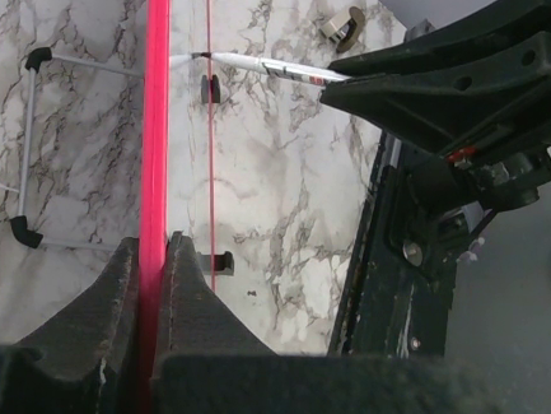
**what depth is point column 376, row 284 at
(Unit: cm) Tell me briefly.**
It's 57.5 cm away.

**distance from camera to point column 34, row 64 in cm? Tell me briefly.**
About 39.5 cm from the camera.

**How far off is point column 31, row 176 from whoever took this picture in cm? Tell me briefly.**
Depth: 36.8 cm.

